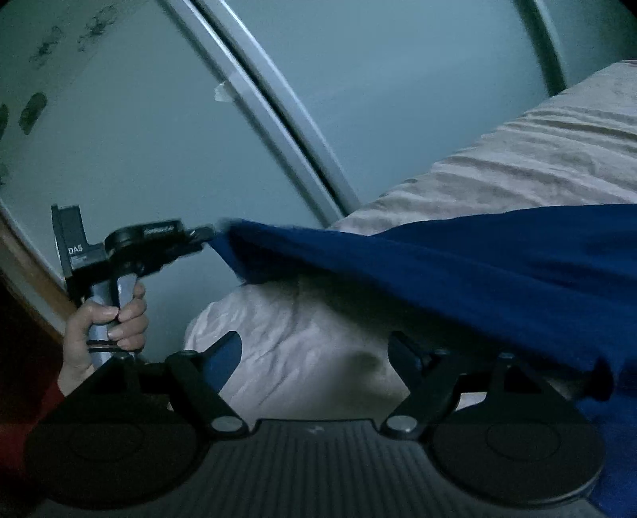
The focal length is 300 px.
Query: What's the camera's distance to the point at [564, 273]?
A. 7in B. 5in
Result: B
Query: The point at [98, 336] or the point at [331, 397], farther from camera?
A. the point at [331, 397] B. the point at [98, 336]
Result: B
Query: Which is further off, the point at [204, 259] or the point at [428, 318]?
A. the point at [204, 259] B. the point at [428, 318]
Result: A
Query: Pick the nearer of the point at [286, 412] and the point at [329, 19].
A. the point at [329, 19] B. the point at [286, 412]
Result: B
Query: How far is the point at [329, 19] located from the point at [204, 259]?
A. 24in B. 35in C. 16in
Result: A
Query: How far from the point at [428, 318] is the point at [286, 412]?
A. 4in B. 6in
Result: A
